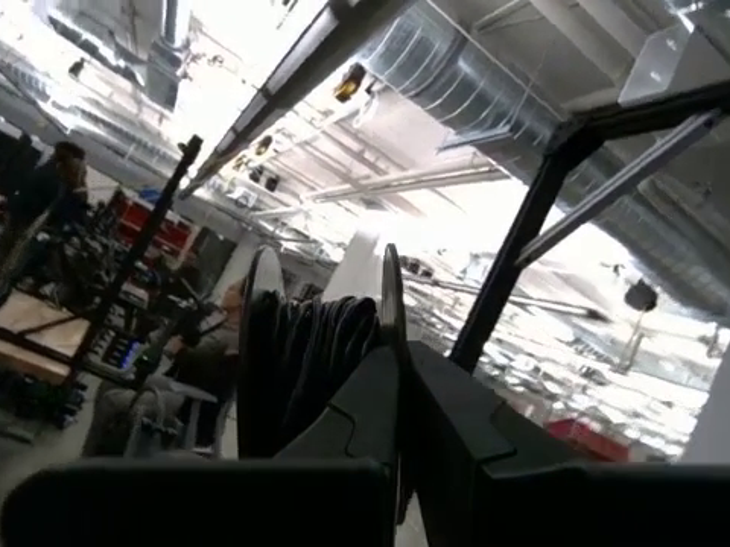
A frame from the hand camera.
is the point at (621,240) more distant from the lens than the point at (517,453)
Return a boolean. True
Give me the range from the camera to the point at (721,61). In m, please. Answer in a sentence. The point at (721,61) sits about 1.57 m away.
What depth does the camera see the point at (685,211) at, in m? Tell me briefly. Close to 2.67 m.
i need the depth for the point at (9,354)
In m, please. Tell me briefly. 1.78 m from the camera.
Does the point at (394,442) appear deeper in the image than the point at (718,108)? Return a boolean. False
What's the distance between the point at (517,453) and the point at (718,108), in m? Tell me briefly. ~0.65 m
